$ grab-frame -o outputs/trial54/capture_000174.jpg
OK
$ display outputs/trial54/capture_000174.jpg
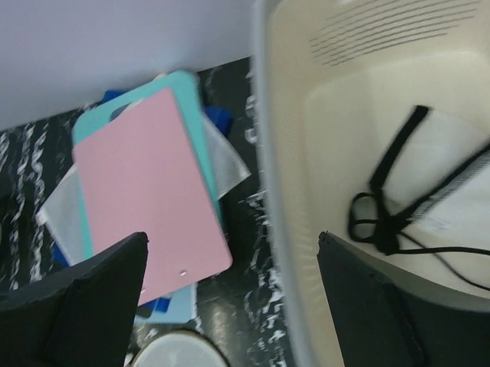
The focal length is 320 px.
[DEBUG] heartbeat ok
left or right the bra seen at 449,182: Right
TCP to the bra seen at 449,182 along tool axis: 0.157 m
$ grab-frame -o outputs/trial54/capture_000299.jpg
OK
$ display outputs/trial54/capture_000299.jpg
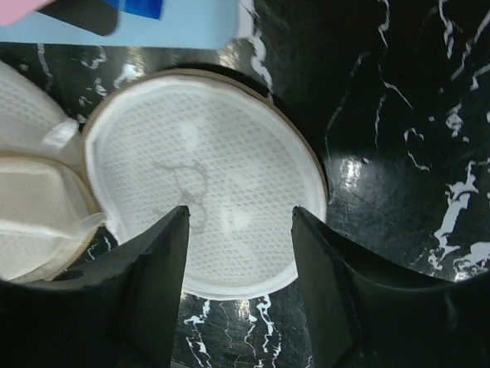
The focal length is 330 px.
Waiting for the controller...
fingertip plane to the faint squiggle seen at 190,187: 0.046 m
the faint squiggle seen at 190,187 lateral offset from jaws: Left: 0.031 m
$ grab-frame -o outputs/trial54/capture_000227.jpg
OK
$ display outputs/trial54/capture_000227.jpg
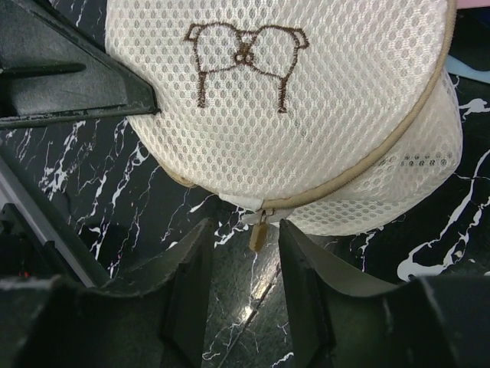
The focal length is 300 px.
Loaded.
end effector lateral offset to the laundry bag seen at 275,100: Right: 0.015 m
